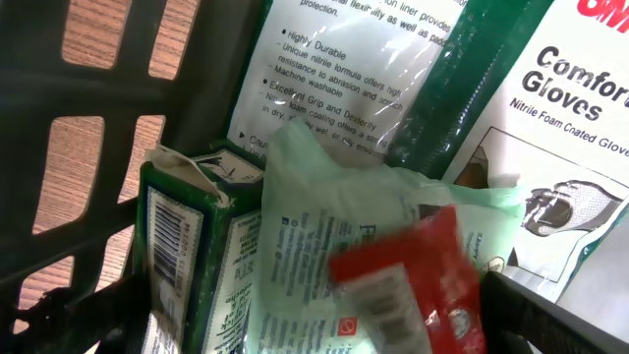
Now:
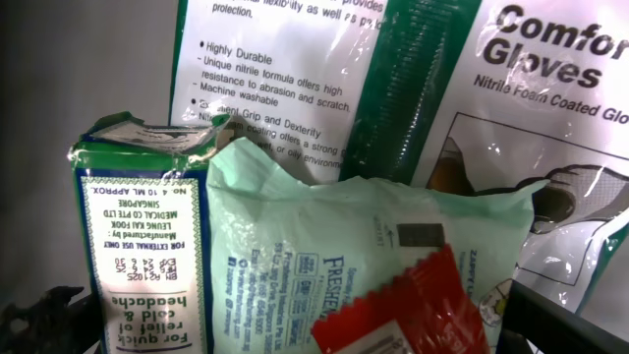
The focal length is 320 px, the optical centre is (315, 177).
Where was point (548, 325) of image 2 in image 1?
on the gripper
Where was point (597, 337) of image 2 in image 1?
on the gripper
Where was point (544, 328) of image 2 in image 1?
on the gripper
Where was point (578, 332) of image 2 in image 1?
on the gripper
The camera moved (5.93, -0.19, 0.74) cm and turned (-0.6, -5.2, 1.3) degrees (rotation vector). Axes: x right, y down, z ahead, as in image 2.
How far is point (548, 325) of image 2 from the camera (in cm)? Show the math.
In image 1: it moves with the camera, so can't triangulate
Depth by eye ≈ 6.7 cm
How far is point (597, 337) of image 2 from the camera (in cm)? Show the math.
In image 1: it moves with the camera, so can't triangulate
Depth by eye ≈ 6.1 cm
